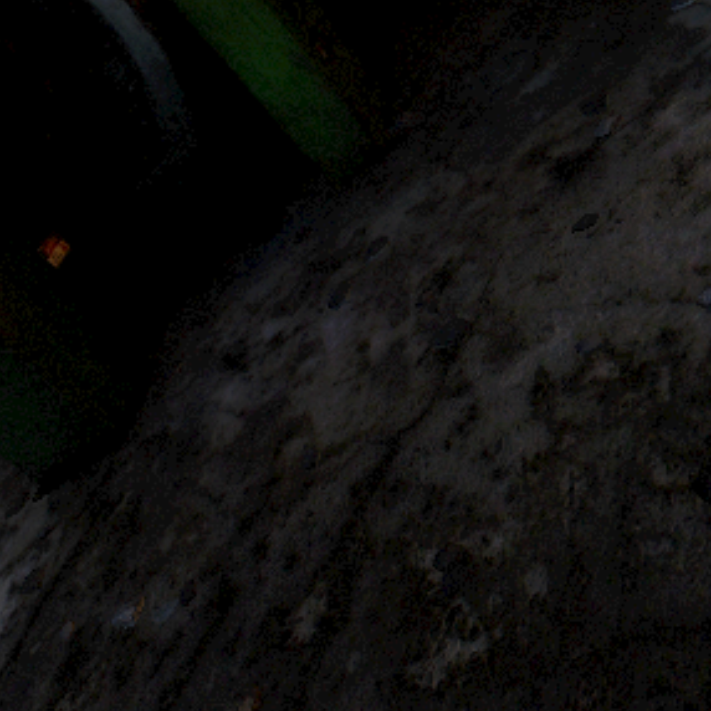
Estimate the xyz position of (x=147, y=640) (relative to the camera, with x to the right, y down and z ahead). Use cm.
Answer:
(-85, 113, 344)

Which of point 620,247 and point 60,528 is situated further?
point 60,528

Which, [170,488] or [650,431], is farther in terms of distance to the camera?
[170,488]

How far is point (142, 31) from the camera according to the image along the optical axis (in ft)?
16.2

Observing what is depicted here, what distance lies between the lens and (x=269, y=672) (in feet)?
9.34

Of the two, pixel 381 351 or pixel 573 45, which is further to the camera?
pixel 573 45

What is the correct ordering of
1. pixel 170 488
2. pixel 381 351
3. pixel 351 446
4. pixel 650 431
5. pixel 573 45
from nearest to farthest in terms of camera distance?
pixel 650 431
pixel 351 446
pixel 381 351
pixel 170 488
pixel 573 45

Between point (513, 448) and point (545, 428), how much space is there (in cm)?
13

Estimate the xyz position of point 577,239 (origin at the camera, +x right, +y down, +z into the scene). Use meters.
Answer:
(0.93, -0.49, 3.30)

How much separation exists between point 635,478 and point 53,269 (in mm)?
4146

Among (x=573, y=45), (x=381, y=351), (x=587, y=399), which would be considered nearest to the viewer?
(x=587, y=399)

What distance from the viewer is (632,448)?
244cm

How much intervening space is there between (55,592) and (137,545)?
0.60m

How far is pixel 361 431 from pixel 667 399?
1332 mm

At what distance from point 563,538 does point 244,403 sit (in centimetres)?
226

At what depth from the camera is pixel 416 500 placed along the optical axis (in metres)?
2.92

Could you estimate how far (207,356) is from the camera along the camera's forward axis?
510 cm

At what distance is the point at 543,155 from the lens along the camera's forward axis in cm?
398

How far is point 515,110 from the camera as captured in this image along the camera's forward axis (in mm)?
4565

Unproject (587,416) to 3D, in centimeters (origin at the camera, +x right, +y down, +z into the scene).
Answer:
(74, 18, 264)

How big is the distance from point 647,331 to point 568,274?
561mm

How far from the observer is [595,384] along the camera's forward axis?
271cm

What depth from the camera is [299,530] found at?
325 centimetres
